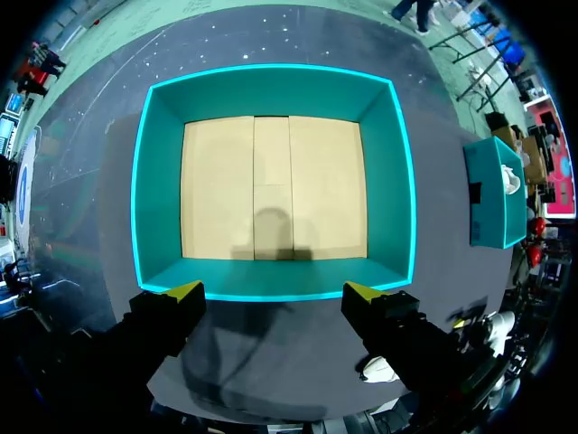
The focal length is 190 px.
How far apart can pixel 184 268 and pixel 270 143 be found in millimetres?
260

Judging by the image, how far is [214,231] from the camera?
1.076 feet

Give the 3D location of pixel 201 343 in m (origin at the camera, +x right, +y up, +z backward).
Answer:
(-0.183, -0.287, -0.336)

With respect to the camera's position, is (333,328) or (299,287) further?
(333,328)

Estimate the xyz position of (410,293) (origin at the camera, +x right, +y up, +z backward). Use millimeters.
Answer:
(304, -183, -352)

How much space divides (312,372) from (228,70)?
0.611m

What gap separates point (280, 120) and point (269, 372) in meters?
0.552

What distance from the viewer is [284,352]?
342 mm

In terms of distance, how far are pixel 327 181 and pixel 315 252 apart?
13.0 centimetres

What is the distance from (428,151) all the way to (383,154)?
0.218 metres

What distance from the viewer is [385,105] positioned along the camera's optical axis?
0.230m

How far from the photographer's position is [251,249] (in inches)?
12.98

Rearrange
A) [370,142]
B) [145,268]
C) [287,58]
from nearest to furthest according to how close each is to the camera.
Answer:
[145,268], [370,142], [287,58]

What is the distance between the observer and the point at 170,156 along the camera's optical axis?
11.07 inches

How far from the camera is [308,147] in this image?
331mm

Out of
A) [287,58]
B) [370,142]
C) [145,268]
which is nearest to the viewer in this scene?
[145,268]

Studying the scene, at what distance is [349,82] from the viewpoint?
22.1 centimetres

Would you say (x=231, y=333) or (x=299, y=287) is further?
(x=231, y=333)

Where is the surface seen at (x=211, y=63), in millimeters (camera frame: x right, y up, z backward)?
(-166, 359, -320)

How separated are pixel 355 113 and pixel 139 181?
374mm

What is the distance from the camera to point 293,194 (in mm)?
332

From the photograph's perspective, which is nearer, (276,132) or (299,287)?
(299,287)

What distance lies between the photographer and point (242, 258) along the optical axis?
330mm
